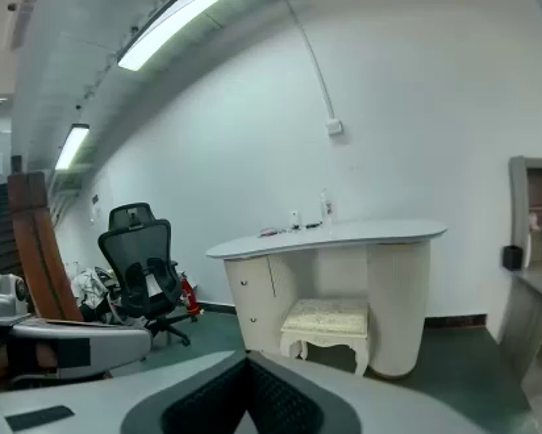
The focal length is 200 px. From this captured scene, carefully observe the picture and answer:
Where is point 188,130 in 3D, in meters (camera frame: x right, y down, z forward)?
(-0.689, -0.772, 1.619)

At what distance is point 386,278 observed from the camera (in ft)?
2.419

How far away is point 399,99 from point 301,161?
0.675 meters

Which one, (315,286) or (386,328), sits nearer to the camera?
(386,328)

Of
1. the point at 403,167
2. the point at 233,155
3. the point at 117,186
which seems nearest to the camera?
the point at 403,167

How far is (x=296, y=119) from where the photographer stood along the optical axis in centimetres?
124.6

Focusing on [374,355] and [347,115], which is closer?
[374,355]

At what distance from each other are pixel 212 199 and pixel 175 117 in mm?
893

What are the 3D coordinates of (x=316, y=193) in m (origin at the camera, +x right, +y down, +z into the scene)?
(0.278, -0.144, 1.233)

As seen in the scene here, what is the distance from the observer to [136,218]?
3.670 feet

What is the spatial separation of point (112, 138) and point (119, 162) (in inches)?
17.07

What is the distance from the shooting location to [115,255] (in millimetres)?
1037

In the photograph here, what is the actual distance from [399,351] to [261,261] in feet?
2.556

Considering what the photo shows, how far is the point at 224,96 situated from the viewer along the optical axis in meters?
1.445

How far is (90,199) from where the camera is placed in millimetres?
2704

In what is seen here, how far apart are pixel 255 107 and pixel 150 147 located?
1246 mm

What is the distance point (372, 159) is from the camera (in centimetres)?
108.6

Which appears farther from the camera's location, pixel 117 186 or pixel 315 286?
pixel 117 186

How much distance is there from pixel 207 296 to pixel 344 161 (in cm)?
158.5

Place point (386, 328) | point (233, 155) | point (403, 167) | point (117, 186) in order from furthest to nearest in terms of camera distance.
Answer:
1. point (117, 186)
2. point (233, 155)
3. point (403, 167)
4. point (386, 328)

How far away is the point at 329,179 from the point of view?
119.7 centimetres

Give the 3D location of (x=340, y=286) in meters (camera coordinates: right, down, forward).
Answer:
(0.459, 0.435, 1.217)

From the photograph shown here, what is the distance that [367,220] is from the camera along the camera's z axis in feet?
3.663
